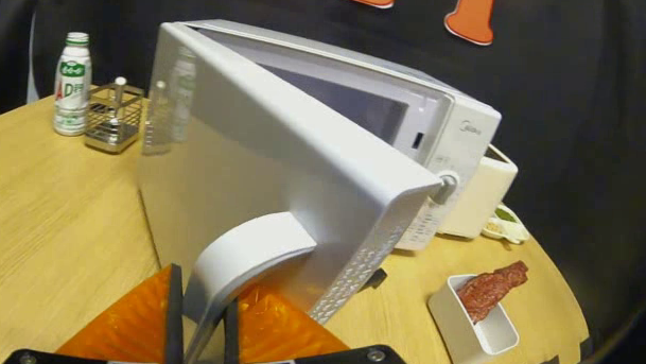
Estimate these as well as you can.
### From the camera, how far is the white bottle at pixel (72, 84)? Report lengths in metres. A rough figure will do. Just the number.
0.44

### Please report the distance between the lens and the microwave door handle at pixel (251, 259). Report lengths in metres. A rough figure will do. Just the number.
0.12

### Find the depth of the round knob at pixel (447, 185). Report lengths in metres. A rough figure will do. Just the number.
0.41

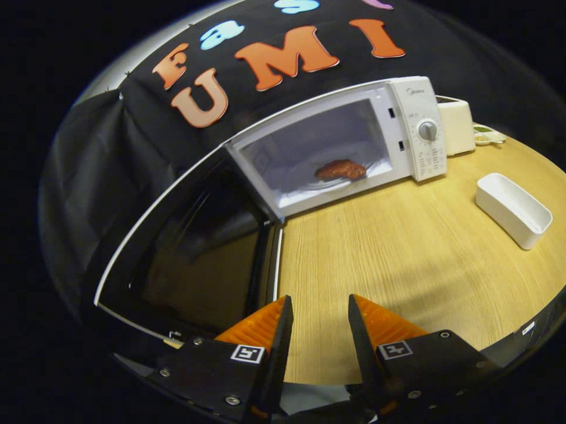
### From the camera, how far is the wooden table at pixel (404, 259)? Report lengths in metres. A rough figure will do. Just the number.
0.23

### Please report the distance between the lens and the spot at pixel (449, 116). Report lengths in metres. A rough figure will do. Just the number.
0.24

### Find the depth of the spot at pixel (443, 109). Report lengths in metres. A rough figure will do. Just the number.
0.24

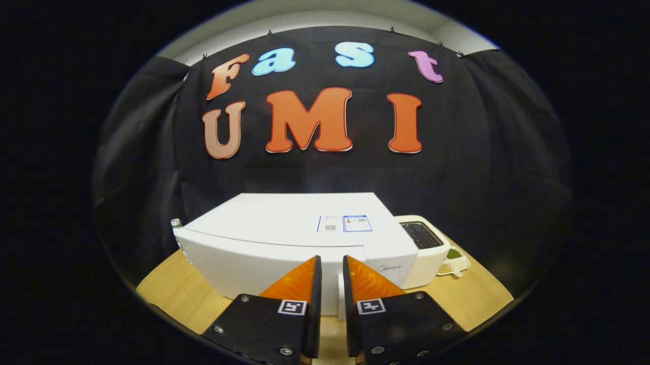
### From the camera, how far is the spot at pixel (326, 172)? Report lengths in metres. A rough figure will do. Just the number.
0.65

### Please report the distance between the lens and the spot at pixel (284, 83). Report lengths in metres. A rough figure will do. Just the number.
0.55

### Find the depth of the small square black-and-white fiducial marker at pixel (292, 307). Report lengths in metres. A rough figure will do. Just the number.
0.07

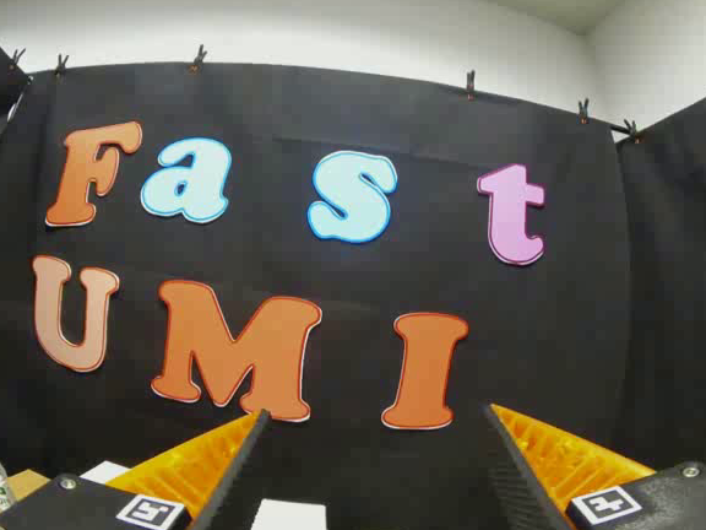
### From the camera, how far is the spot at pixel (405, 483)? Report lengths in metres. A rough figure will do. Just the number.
0.72

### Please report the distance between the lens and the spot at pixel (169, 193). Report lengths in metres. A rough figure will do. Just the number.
0.82

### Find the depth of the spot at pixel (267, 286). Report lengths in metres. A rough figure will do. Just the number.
0.78

